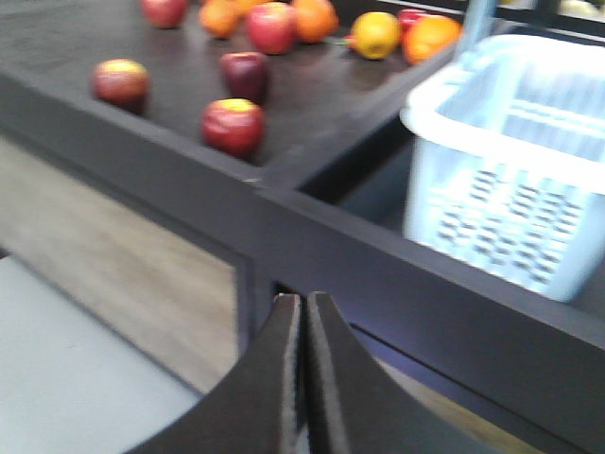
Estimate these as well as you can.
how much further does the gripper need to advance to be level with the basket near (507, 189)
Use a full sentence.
Depth-wise, along the approach, the basket near (507, 189) lies in front of the fingers by 245 mm.
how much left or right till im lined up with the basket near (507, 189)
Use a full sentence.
In the left-right direction, the basket near (507, 189) is displaced from the claw by 162 mm right.
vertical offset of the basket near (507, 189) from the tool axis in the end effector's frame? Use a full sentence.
The up/down move of the end effector in its own frame that lines it up with the basket near (507, 189) is 46 mm down.
